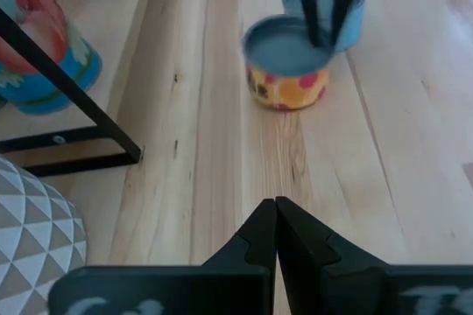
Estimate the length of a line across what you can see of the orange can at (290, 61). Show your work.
Real size ≈ 5.6 cm
Endpoints: (246, 66), (331, 58)
Apparent size = √((331 − 246)² + (66 − 58)²) = 85 px
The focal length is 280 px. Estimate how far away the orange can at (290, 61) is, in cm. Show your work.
Distance = focal length × real size / apparent size = 280 × 5.6 / 85 = 18.4 cm
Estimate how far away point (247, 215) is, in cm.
17.6
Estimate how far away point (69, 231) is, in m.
0.171
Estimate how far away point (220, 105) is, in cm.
22.8
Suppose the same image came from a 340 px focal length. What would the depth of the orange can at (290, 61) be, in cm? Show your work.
Distance = focal length × real size / apparent size = 340 × 5.6 / 85 = 22.4 cm
